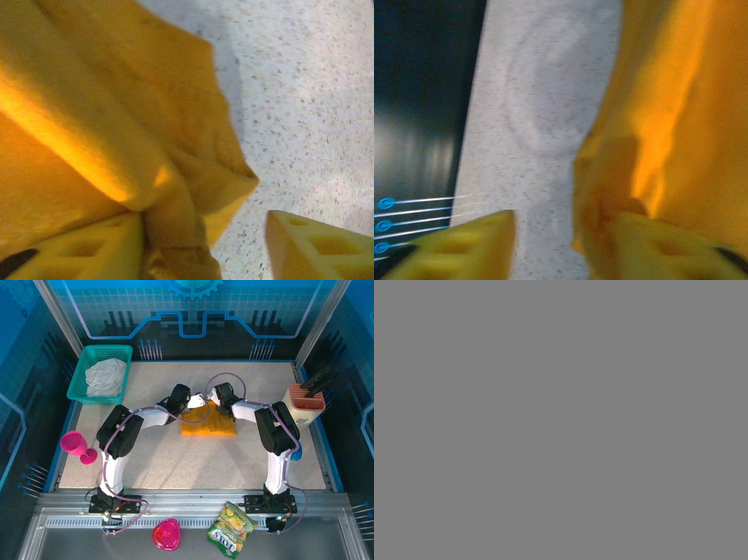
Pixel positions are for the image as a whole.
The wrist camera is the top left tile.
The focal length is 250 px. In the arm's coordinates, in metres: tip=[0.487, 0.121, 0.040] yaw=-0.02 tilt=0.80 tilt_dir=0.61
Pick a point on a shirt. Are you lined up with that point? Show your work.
Shirt: at (112, 123)
Spot straight below the gripper: (202, 222)
Offset right in the picture ≈ -0.032 m
Offset up in the picture ≈ 0.038 m
Picture right, in the arm's axes = (cos(yaw), sin(yaw)) = (cos(-0.02), sin(-0.02)) = (1.000, -0.020)
Picture up, in the arm's axes = (-sin(yaw), cos(yaw)) = (0.020, 1.000)
Move = offset right × picture right + offset up × picture up = -0.032 × (1.000, -0.020) + 0.038 × (0.020, 1.000) = (-0.031, 0.039) m
New position = tip + move = (0.487, 0.121) + (-0.031, 0.039) = (0.456, 0.160) m
Length of the move = √((-0.031)² + 0.039²) = 0.050 m
Lined up (within 0.02 m)? 0.050 ≥ 0.02, so no
